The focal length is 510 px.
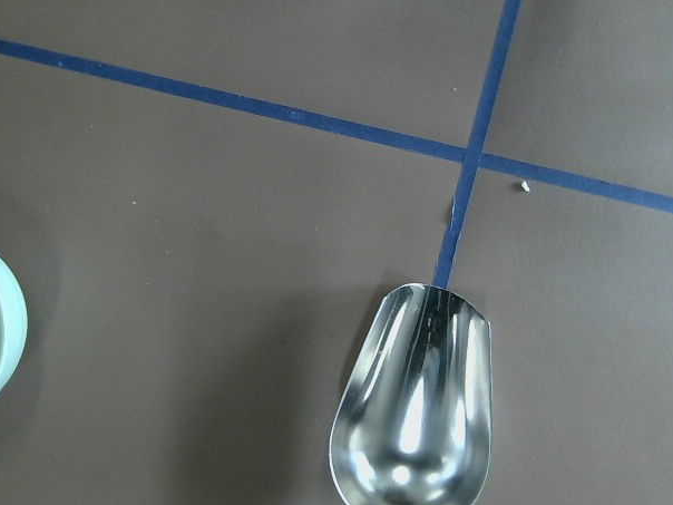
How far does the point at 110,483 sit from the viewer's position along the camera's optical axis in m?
0.358

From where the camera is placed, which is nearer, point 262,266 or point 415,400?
point 415,400

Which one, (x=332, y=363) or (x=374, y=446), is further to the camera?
(x=332, y=363)

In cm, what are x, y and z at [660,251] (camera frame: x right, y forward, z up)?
(21.3, 34.0, 0.1)

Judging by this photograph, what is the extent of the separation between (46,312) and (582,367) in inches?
14.41

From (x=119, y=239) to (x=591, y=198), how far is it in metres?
0.318

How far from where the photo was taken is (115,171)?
0.351 metres

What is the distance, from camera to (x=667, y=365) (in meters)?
0.342

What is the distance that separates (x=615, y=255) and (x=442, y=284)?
11.5 centimetres

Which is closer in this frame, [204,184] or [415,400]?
[415,400]

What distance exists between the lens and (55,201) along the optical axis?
353 millimetres

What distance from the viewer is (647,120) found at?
33.7 centimetres

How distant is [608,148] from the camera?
339 millimetres

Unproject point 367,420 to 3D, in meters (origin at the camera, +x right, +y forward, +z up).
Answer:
(0.019, 0.326, -0.106)

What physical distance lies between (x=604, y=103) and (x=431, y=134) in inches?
4.51

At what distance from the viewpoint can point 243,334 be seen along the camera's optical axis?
0.352 meters

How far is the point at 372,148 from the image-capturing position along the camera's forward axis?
344 millimetres

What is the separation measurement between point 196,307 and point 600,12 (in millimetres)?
332

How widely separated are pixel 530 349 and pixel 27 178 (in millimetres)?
362

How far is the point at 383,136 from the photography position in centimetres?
34.4

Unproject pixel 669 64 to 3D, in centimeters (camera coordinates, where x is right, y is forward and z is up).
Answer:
(21.8, 33.6, 12.4)
